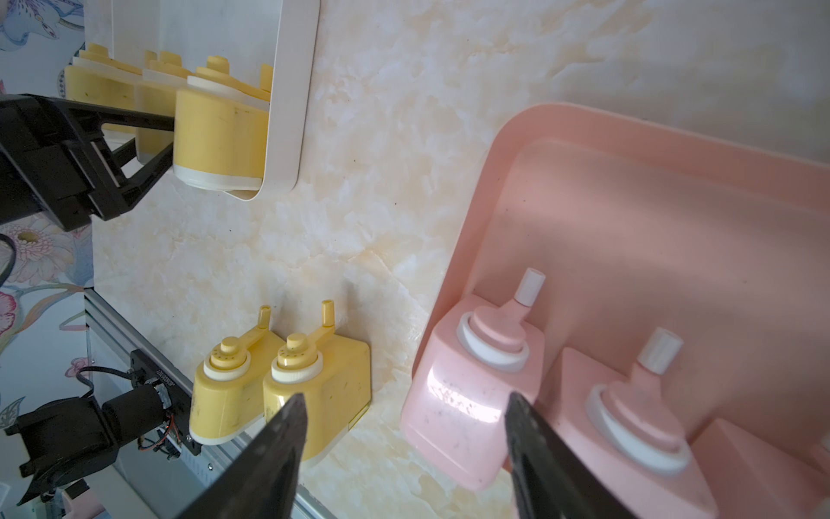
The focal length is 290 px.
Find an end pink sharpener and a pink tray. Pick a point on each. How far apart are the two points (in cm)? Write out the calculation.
End pink sharpener: at (485, 348), depth: about 13.2 cm
Pink tray: at (672, 228), depth: about 15.2 cm
Offset across the image: about 11.7 cm
Depth offset = 15.2 - 13.2 = 2.0 cm
Straight-line distance = sqrt(offset across the image^2 + depth offset^2) = sqrt(11.7^2 + 2.0^2) = 11.9 cm
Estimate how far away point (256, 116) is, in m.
0.221
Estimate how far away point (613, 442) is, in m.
0.113
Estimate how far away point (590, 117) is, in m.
0.137
